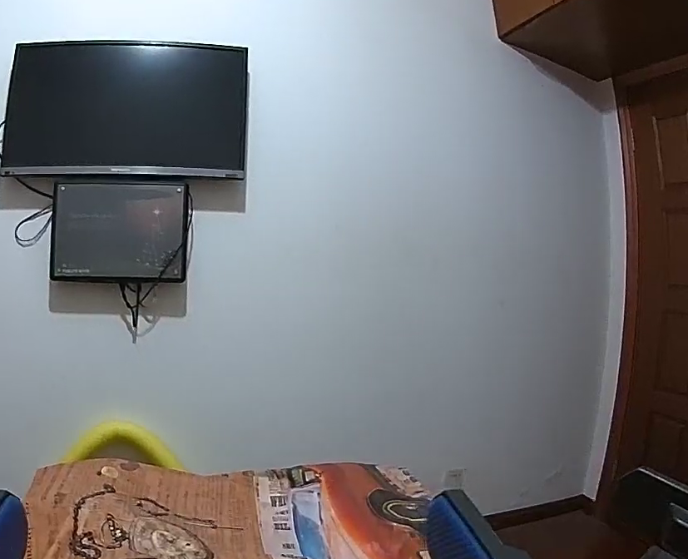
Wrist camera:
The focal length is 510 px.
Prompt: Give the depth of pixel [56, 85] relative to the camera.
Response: Approx. 4.2 feet

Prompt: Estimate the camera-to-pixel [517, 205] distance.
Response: Approx. 6.5 feet

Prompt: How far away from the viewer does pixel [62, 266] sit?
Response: Approx. 4.2 feet

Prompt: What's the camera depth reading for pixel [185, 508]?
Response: Approx. 2.6 feet

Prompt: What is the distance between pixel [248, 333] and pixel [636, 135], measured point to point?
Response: Approx. 6.5 feet

